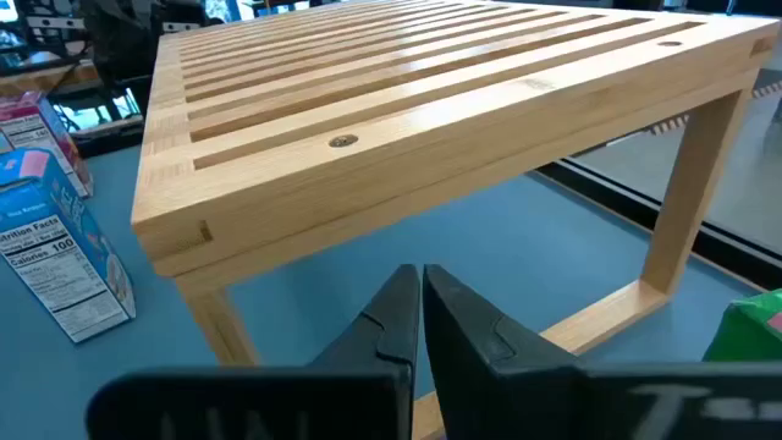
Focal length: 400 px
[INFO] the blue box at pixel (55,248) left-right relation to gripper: left
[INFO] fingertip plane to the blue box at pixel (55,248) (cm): 13
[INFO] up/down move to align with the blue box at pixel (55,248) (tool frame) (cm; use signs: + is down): 5
